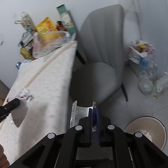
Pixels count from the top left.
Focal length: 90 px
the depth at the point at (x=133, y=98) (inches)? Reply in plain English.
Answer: The point at (x=133, y=98) is at a depth of 33.9 inches.
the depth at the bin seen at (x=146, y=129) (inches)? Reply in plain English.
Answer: The bin seen at (x=146, y=129) is at a depth of 17.1 inches.
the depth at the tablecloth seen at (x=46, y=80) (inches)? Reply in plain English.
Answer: The tablecloth seen at (x=46, y=80) is at a depth of 13.3 inches.
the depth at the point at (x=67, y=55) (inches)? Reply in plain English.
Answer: The point at (x=67, y=55) is at a depth of 16.4 inches.
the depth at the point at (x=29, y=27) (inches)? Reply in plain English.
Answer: The point at (x=29, y=27) is at a depth of 28.5 inches.
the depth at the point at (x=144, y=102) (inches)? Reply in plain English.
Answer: The point at (x=144, y=102) is at a depth of 30.1 inches.
